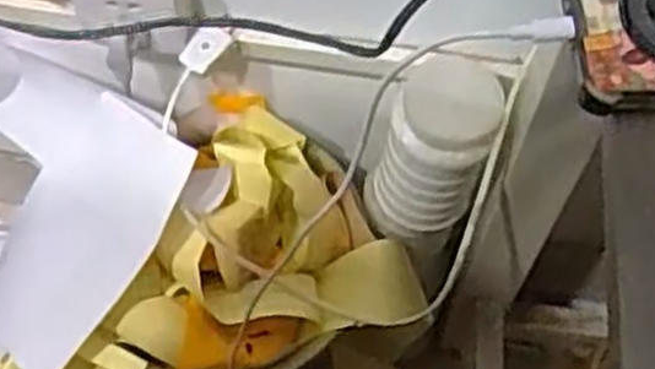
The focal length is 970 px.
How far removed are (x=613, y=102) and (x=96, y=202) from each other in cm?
49.5

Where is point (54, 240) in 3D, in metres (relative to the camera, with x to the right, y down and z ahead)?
(-0.229, 0.048, 0.798)

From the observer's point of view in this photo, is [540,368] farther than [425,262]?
Yes

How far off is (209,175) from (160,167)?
7.5 cm

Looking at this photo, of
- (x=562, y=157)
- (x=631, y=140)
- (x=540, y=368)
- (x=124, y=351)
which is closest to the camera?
(x=631, y=140)

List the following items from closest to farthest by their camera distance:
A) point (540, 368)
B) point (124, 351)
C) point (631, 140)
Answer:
point (631, 140) < point (124, 351) < point (540, 368)

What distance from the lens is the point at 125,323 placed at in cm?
78.0

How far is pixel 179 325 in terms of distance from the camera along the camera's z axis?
793 mm

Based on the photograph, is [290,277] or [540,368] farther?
[540,368]

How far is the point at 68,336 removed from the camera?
29.72 inches

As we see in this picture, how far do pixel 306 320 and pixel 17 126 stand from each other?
1.032ft

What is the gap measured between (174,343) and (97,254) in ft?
0.33

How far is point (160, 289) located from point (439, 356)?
14.20 inches

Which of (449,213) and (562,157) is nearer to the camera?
(562,157)

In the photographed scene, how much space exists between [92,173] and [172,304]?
0.13 m

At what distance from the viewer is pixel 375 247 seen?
2.712 feet

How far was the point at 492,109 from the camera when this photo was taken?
699 millimetres

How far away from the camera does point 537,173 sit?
700 millimetres

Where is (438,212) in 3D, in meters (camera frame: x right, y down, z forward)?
(0.089, 0.023, 0.804)

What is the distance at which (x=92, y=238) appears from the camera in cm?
76.8

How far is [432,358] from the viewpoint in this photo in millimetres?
1035

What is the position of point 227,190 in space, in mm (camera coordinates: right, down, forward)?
(-83, 5, 797)

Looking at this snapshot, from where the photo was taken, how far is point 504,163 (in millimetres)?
731
